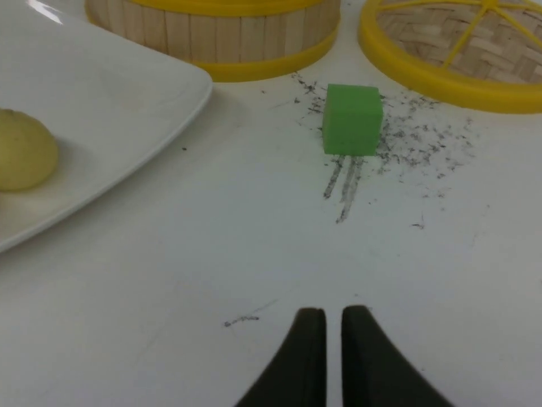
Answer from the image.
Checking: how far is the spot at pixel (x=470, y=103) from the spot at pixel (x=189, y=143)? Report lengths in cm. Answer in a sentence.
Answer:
The direct distance between the spot at pixel (x=470, y=103) and the spot at pixel (x=189, y=143) works out to 21.4 cm.
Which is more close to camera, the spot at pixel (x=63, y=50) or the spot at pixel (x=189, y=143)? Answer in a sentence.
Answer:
Of the spot at pixel (x=63, y=50) and the spot at pixel (x=189, y=143), nearest the camera position is the spot at pixel (x=189, y=143).
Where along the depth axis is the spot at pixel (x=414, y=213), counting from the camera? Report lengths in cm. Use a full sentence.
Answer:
The distance from the camera to the spot at pixel (x=414, y=213) comes out to 30.3 cm.
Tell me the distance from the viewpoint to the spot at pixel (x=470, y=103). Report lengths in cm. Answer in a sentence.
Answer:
In this image, the depth of the spot at pixel (x=470, y=103) is roughly 38.5 cm.
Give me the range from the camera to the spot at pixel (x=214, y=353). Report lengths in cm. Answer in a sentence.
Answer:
From where the picture was taken, the spot at pixel (x=214, y=353) is about 23.3 cm away.
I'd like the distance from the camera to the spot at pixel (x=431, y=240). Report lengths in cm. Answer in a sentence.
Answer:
Along the camera's viewing axis, the spot at pixel (x=431, y=240) is 28.7 cm out.
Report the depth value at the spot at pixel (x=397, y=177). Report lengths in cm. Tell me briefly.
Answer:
The spot at pixel (x=397, y=177) sits 32.6 cm from the camera.
